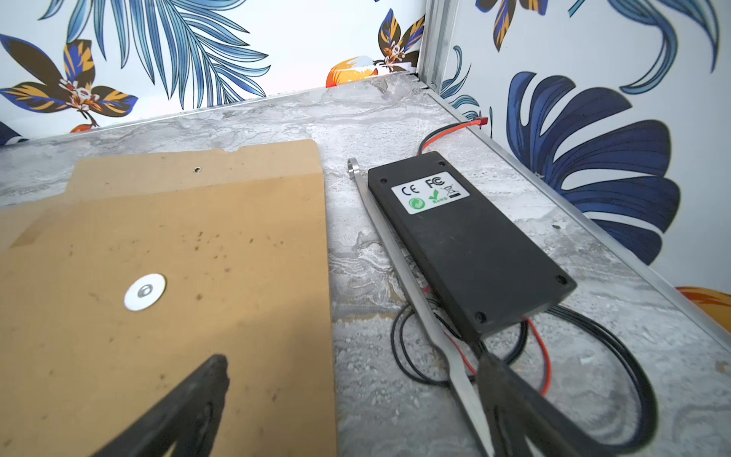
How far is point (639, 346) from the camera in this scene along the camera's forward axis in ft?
0.489

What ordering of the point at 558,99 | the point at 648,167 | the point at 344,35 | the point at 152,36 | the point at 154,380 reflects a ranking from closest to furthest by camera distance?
the point at 154,380 < the point at 648,167 < the point at 558,99 < the point at 152,36 < the point at 344,35

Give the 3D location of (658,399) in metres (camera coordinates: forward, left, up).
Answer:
(0.131, -0.156, -0.084)

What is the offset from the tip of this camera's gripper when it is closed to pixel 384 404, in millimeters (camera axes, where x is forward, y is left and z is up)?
(39, -15, -38)

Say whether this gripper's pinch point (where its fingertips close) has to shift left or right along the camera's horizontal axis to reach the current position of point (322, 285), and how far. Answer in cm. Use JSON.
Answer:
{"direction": "left", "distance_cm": 2.3}

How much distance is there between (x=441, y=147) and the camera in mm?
297

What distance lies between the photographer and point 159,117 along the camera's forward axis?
1.153ft

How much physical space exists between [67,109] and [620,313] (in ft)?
2.087

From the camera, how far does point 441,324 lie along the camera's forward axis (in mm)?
161

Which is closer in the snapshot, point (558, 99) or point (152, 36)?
point (558, 99)

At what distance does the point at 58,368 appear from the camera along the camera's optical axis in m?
0.146

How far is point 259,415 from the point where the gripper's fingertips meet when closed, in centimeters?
7.2

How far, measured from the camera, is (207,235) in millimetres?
206

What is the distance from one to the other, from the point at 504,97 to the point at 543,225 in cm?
16.9

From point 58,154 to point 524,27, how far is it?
1.795ft

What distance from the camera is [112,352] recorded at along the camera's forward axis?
0.495 feet

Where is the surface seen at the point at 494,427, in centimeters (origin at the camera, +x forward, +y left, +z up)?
(8.6, -4.7, -6.4)

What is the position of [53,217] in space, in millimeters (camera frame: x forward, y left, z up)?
(228, 269, 5)

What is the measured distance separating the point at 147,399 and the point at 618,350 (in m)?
0.263

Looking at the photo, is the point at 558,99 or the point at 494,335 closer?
the point at 494,335

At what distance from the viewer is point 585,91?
23.1 cm

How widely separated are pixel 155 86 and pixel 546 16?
19.40 inches

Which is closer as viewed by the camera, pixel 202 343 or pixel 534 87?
pixel 202 343

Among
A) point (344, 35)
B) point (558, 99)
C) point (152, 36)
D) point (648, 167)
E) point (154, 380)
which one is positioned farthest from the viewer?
point (344, 35)

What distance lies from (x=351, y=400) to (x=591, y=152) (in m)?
0.287

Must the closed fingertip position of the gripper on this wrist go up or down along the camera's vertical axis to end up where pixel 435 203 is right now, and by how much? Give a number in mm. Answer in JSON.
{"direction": "up", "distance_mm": 65}

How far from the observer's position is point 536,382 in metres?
0.139
